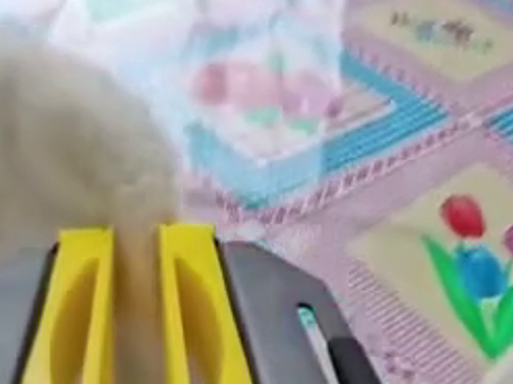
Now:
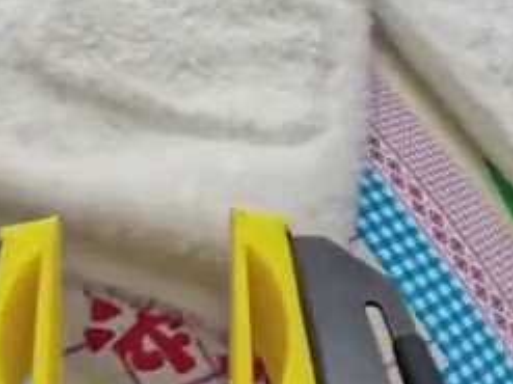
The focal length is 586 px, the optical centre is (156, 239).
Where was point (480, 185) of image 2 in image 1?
[454, 341]
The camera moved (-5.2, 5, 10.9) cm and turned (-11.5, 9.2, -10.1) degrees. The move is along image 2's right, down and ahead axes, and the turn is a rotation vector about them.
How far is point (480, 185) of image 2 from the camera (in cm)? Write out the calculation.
Same point in image 1: (454, 341)
Lens distortion: too large to triangulate
Estimated depth ≈ 31.9 cm
